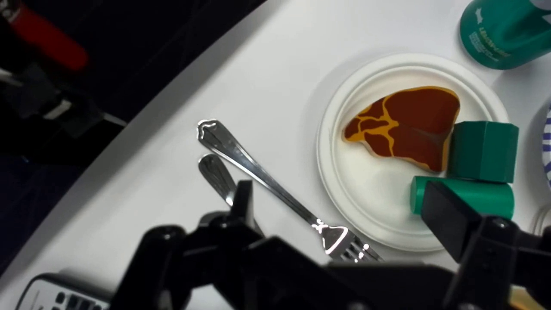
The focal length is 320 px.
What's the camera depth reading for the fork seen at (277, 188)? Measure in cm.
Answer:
25.0 centimeters
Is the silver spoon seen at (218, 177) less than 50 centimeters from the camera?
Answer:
yes
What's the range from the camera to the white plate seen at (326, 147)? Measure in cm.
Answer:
24.0 centimeters
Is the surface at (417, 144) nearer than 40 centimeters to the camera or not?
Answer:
yes
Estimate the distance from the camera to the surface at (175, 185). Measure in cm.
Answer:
24.9 centimeters
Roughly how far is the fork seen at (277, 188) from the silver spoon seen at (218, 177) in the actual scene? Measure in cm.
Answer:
4.7 centimeters
